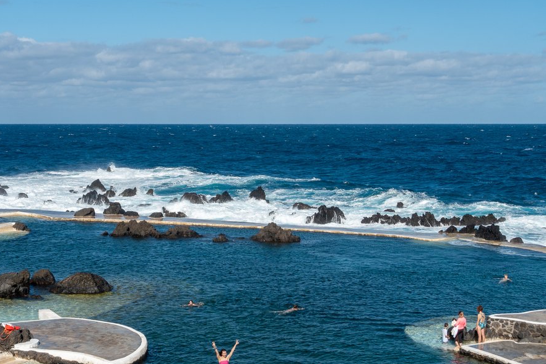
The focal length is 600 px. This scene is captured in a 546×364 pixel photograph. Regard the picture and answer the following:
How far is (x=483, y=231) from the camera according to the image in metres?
52.9

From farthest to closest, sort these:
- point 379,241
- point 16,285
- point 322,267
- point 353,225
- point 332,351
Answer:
point 353,225 > point 379,241 > point 322,267 > point 16,285 > point 332,351

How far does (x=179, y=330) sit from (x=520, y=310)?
18820 mm

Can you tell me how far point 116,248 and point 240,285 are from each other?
15788 millimetres

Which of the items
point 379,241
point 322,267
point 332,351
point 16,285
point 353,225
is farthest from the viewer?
point 353,225

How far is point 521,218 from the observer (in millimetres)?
62827

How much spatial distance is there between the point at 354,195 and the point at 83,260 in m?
43.2

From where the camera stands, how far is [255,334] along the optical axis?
29.8 meters

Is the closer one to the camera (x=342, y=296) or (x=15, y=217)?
(x=342, y=296)

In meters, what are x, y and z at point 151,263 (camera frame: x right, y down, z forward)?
(-9.03, 6.08, 44.37)

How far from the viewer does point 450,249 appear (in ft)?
161

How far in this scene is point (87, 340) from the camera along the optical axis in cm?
2696

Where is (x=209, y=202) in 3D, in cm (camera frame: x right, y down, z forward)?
(-792, 252, 7424)

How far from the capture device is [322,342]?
95.1 feet

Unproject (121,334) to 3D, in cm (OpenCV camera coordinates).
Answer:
(-713, 719, 2795)

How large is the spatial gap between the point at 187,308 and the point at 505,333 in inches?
654

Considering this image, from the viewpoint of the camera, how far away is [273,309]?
33.5 meters

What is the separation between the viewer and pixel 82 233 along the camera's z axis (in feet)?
182

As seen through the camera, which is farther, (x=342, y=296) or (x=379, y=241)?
(x=379, y=241)

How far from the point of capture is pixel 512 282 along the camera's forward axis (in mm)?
39069

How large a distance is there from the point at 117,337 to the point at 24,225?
32.1 m

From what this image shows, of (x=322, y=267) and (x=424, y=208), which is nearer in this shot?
(x=322, y=267)

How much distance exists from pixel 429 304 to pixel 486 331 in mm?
6212
